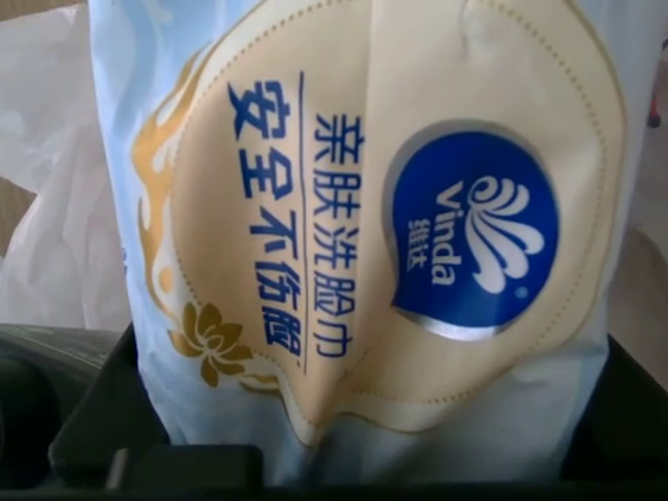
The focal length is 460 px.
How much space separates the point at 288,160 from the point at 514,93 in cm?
2.6

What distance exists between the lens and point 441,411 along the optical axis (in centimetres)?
6.6

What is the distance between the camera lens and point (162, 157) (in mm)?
56

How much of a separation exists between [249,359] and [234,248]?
0.058ft

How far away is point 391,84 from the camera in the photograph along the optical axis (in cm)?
4.9

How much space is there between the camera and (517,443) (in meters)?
0.070

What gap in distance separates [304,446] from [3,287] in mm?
156

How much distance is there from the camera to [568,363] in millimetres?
66

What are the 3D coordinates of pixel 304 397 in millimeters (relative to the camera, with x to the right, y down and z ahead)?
(-4, 21, 65)

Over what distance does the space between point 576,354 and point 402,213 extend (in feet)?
0.110

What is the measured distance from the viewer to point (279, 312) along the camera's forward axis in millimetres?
61

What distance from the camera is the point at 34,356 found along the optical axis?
0.329 feet

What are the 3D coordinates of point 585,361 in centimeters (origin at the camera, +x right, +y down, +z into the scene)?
(3.6, 1.6, 6.7)

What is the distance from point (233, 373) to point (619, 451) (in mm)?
57

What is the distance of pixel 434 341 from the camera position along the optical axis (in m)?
0.063

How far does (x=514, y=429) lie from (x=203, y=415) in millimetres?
47

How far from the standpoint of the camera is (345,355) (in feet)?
0.204

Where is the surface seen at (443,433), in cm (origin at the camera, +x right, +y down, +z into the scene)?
(1.6, 2.7, 6.8)
